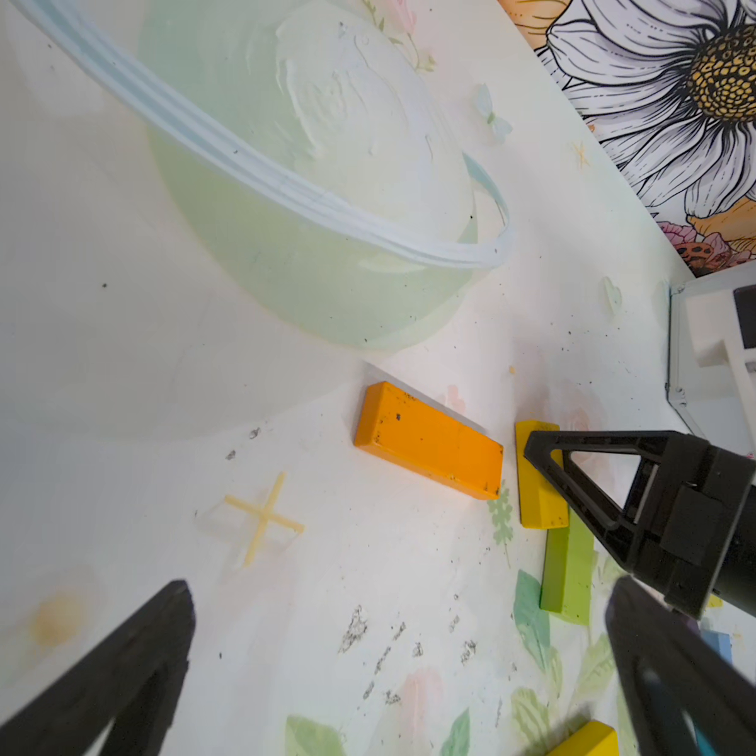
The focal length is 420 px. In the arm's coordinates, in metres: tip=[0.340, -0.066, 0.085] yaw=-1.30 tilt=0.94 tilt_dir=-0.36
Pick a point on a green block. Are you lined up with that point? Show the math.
Green block: pixel (566, 569)
Where the gripper would land, going straight down: (268, 557)
Gap right in the picture ~ 0.176 m
Gap up in the picture ~ -0.023 m
Picture right, in the arm's axes = (cos(yaw), sin(yaw)) = (cos(-1.30), sin(-1.30)) = (0.267, -0.964)
Picture up, in the arm's axes = (-sin(yaw), cos(yaw)) = (0.964, 0.267)
Move = gap right * picture right + gap up * picture up = 0.176 * (0.267, -0.964) + (-0.023) * (0.964, 0.267) = (0.025, -0.176) m
Target = tip + move = (0.340, -0.066) + (0.025, -0.176) = (0.365, -0.242) m
Length of the move = sqrt(0.025**2 + (-0.176)**2) = 0.178 m
Lined up (within 0.02 m)? 0.178 >= 0.02, so no
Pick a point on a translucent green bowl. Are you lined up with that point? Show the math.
Translucent green bowl: pixel (273, 176)
Where the gripper would land, going straight down: (268, 557)
Gap right in the picture ~ -0.008 m
Gap up in the picture ~ 0.150 m
Picture right, in the arm's axes = (cos(yaw), sin(yaw)) = (cos(-1.30), sin(-1.30)) = (0.267, -0.964)
Picture up, in the arm's axes = (-sin(yaw), cos(yaw)) = (0.964, 0.267)
Move = gap right * picture right + gap up * picture up = -0.008 * (0.267, -0.964) + 0.150 * (0.964, 0.267) = (0.142, 0.048) m
Target = tip + move = (0.340, -0.066) + (0.142, 0.048) = (0.482, -0.018) m
Length of the move = sqrt(0.142**2 + 0.048**2) = 0.150 m
Lined up (within 0.02 m)? 0.150 >= 0.02, so no
